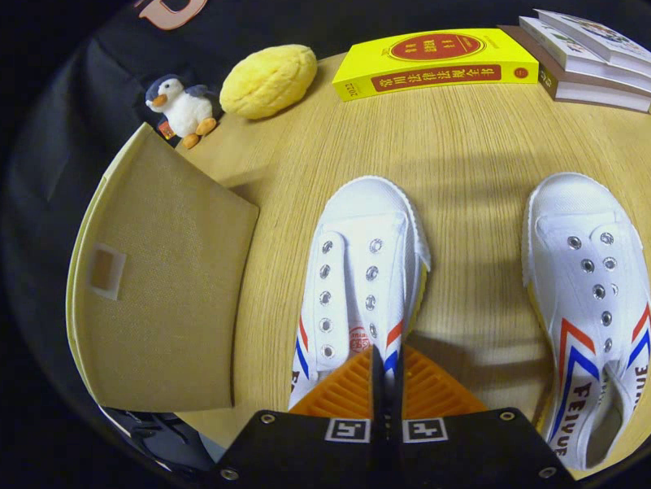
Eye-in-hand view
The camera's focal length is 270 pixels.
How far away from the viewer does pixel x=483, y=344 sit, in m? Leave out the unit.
0.138
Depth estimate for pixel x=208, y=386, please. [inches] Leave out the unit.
8.1
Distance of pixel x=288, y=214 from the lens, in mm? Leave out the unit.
276
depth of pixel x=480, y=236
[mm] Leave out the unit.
168
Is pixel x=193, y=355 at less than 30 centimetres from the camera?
Yes.
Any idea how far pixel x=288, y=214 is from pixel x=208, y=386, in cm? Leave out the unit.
21.7
